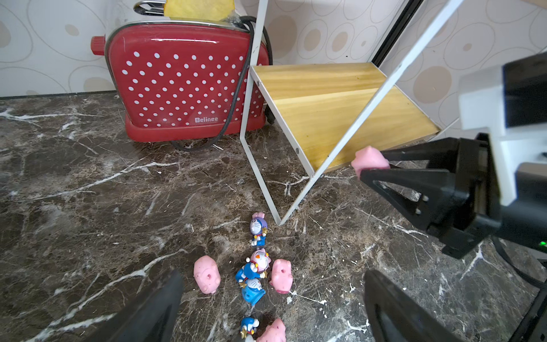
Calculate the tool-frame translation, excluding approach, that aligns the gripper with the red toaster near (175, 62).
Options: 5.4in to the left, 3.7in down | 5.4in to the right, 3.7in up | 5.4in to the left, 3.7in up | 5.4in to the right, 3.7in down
5.4in to the left, 3.7in up

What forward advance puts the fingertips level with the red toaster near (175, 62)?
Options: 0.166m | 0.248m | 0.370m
0.248m

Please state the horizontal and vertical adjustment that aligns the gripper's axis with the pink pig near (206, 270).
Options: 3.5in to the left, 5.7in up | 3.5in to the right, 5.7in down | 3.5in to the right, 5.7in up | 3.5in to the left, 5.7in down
3.5in to the left, 5.7in down

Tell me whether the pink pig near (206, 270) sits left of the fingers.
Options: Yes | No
Yes

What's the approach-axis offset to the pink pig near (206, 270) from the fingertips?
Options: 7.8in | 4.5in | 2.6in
4.5in

